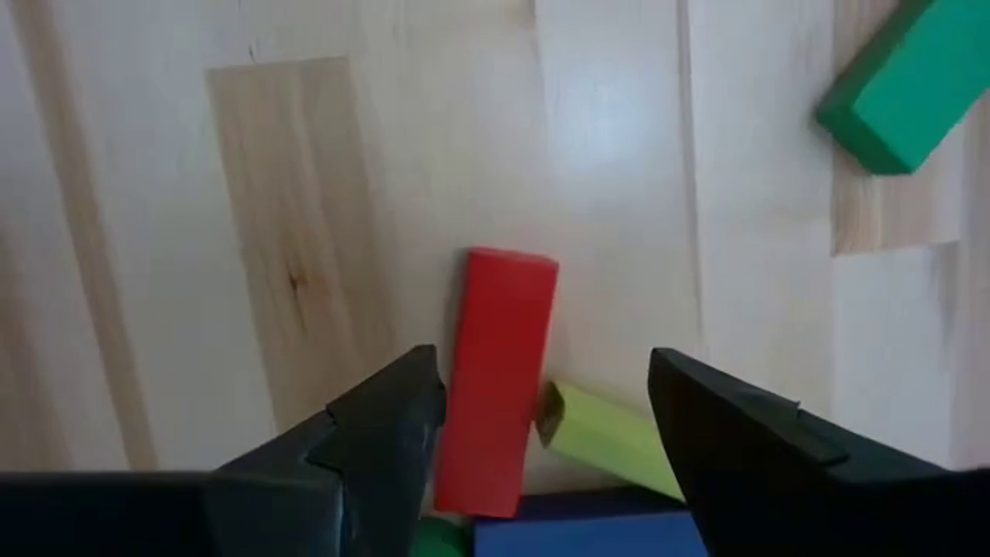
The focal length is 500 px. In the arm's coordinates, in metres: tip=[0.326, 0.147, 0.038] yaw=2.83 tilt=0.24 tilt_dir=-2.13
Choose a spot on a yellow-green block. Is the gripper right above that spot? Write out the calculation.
Yellow-green block: at (611, 441)
Where the gripper would land: (537, 337)
Gap right in the image: about 0.019 m
Gap up in the image: about -0.027 m
Image right, in the arm's axes = (cos(yaw), sin(yaw)) = (cos(2.83), sin(2.83)) = (-0.952, 0.307)
Image up, in the arm's axes = (-sin(yaw), cos(yaw)) = (-0.307, -0.952)
Move = gap right * image right + gap up * image up = 0.019 * (-0.952, 0.307) + (-0.027) * (-0.307, -0.952) = (-0.010, 0.032) m
New position = tip + move = (0.326, 0.147) + (-0.010, 0.032) = (0.316, 0.179) m
Distance to move = sqrt((-0.010)^2 + 0.032^2) = 0.034 m
Lined up (within 0.02 m)? 0.034 >= 0.02, so no
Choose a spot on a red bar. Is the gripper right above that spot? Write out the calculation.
Red bar: at (495, 379)
Where the gripper would land: (537, 337)
Gap right in the image: about -0.012 m
Gap up in the image: about -0.012 m
Image right, in the arm's axes = (cos(yaw), sin(yaw)) = (cos(2.83), sin(2.83)) = (-0.952, 0.307)
Image up, in the arm's axes = (-sin(yaw), cos(yaw)) = (-0.307, -0.952)
Move = gap right * image right + gap up * image up = -0.012 * (-0.952, 0.307) + (-0.012) * (-0.307, -0.952) = (0.015, 0.008) m
New position = tip + move = (0.326, 0.147) + (0.015, 0.008) = (0.341, 0.155) m
Distance to move = sqrt(0.015^2 + 0.008^2) = 0.017 m
Lined up (within 0.02 m)? 0.017 < 0.02, so yes
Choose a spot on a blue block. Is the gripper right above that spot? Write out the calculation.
Blue block: at (588, 533)
Where the gripper would land: (537, 337)
Gap right in the image: about 0.016 m
Gap up in the image: about -0.060 m
Image right, in the arm's axes = (cos(yaw), sin(yaw)) = (cos(2.83), sin(2.83)) = (-0.952, 0.307)
Image up, in the arm's axes = (-sin(yaw), cos(yaw)) = (-0.307, -0.952)
Move = gap right * image right + gap up * image up = 0.016 * (-0.952, 0.307) + (-0.060) * (-0.307, -0.952) = (0.003, 0.062) m
New position = tip + move = (0.326, 0.147) + (0.003, 0.062) = (0.329, 0.209) m
Distance to move = sqrt(0.003^2 + 0.062^2) = 0.062 m
Lined up (within 0.02 m)? 0.062 >= 0.02, so no
